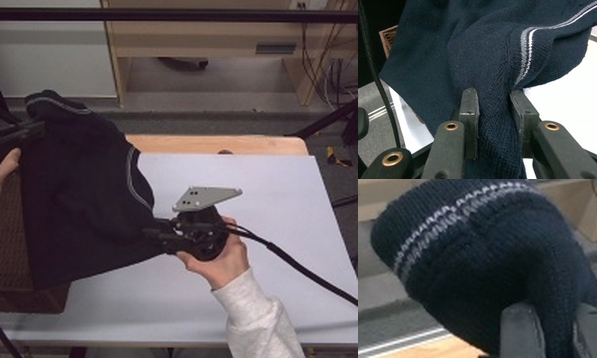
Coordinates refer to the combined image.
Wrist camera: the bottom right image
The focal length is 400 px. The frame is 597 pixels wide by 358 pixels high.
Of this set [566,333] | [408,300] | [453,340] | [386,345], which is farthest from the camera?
[408,300]

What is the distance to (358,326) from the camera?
4.828 ft

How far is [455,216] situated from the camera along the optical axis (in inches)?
3.88

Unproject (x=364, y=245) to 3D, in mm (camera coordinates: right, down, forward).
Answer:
(-526, -102, 1933)

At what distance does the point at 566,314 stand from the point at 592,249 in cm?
184.4

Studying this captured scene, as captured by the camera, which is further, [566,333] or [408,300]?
[408,300]

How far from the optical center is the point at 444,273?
0.098 m

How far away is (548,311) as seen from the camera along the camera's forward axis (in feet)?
0.294

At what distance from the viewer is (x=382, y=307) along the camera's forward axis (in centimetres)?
155.0

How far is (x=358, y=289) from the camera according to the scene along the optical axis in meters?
1.647

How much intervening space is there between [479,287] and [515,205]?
22 millimetres

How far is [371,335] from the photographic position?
1.429 meters

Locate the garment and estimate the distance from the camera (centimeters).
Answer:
(488, 249), 9.5 centimeters

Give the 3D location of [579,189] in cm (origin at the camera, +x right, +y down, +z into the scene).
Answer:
(48.9, -37.4, 189.7)

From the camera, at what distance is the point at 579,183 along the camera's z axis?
1878 mm

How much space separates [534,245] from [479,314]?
0.077ft

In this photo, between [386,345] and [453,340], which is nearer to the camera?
[453,340]
